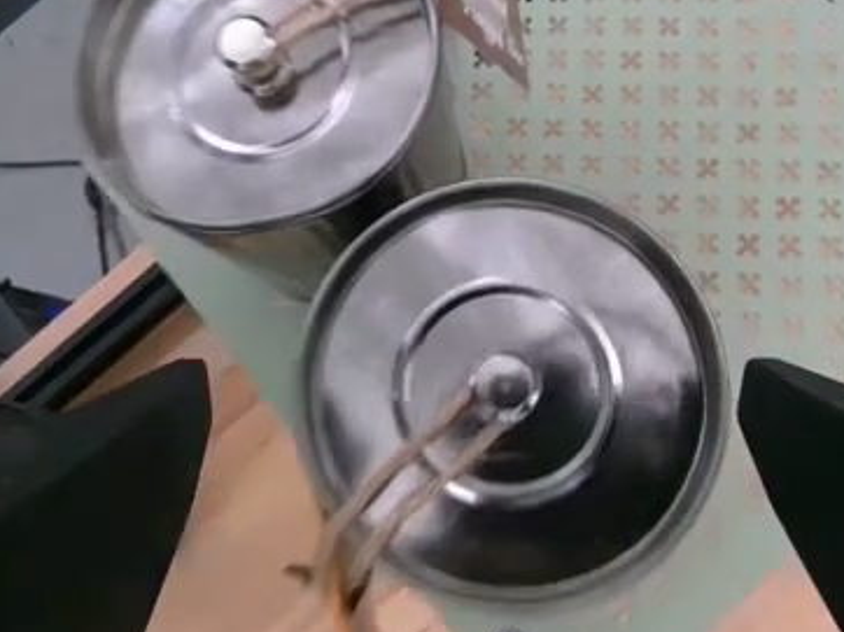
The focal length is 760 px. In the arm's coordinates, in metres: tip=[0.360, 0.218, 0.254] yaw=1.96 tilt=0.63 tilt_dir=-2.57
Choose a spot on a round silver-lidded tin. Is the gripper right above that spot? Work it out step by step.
Round silver-lidded tin: at (509, 297)
Going straight down, the gripper lands at: (490, 412)
Gap right in the picture: about 0.004 m
Gap up in the picture: about 0.021 m
Picture right, in the arm's axes = (cos(yaw), sin(yaw)) = (cos(1.96), sin(1.96)) = (-0.379, 0.925)
Picture up, in the arm's axes = (-sin(yaw), cos(yaw)) = (-0.925, -0.379)
Move = gap right * picture right + gap up * picture up = 0.004 * (-0.379, 0.925) + 0.021 * (-0.925, -0.379) = (-0.021, -0.004) m
New position = tip + move = (0.360, 0.218) + (-0.021, -0.004) = (0.339, 0.214) m
Length of the move = sqrt((-0.021)^2 + (-0.004)^2) = 0.021 m
Lined up (within 0.02 m)? 0.021 >= 0.02, so no
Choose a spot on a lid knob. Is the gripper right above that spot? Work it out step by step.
Lid knob: at (250, 52)
Going straight down, the gripper lands at: (490, 412)
Gap right in the picture: about -0.044 m
Gap up in the picture: about 0.069 m
Picture right, in the arm's axes = (cos(yaw), sin(yaw)) = (cos(1.96), sin(1.96)) = (-0.379, 0.925)
Picture up, in the arm's axes = (-sin(yaw), cos(yaw)) = (-0.925, -0.379)
Move = gap right * picture right + gap up * picture up = -0.044 * (-0.379, 0.925) + 0.069 * (-0.925, -0.379) = (-0.047, -0.067) m
New position = tip + move = (0.360, 0.218) + (-0.047, -0.067) = (0.313, 0.151) m
Length of the move = sqrt((-0.047)^2 + (-0.067)^2) = 0.082 m
Lined up (within 0.02 m)? 0.082 >= 0.02, so no
